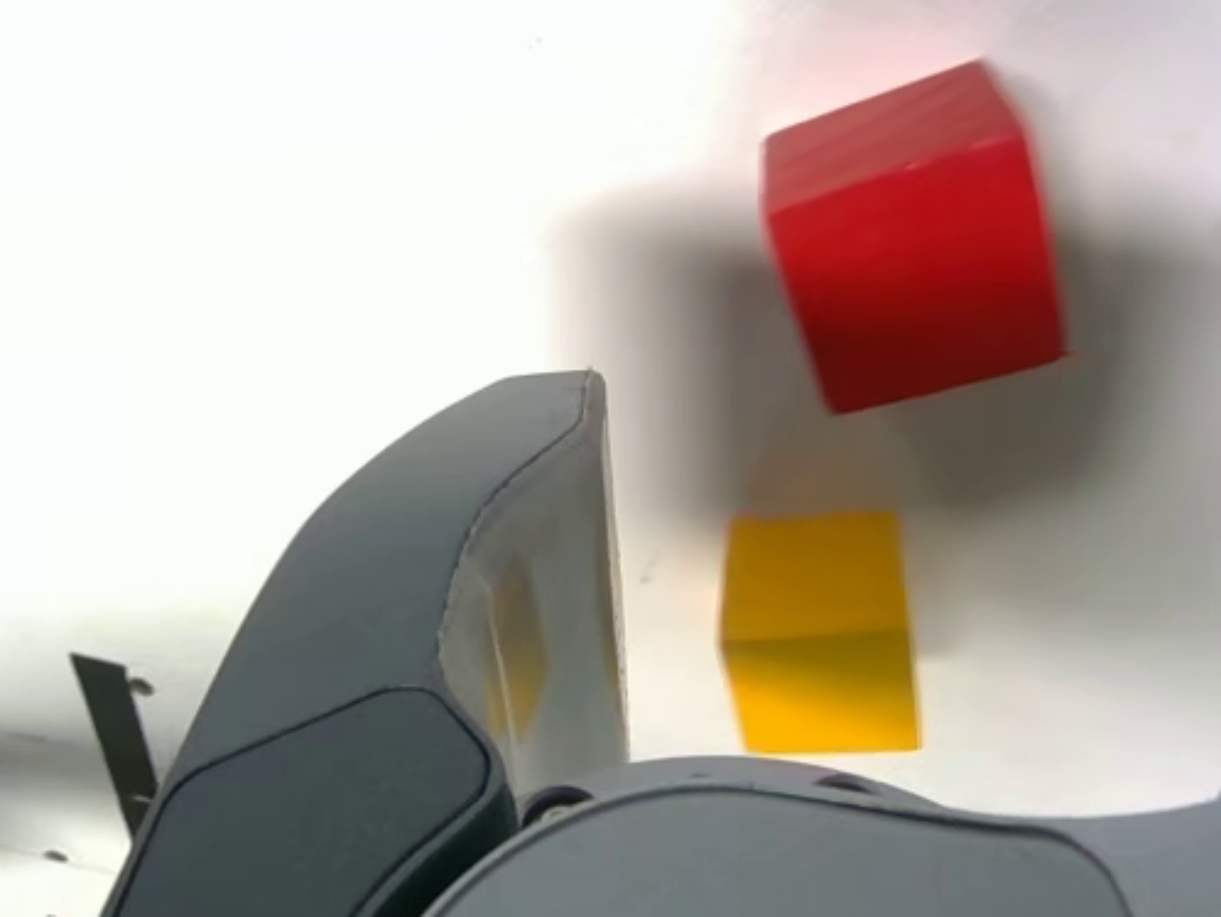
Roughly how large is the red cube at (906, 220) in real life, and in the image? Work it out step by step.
Actual size ~ 5.3 cm
Opposite edges: (870, 99), (956, 383)
Size in the image = sqrt((956 - 870)**2 + (383 - 99)**2) = 297 px
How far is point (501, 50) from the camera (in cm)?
18.0
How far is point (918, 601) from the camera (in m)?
0.242
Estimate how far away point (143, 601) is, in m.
0.295
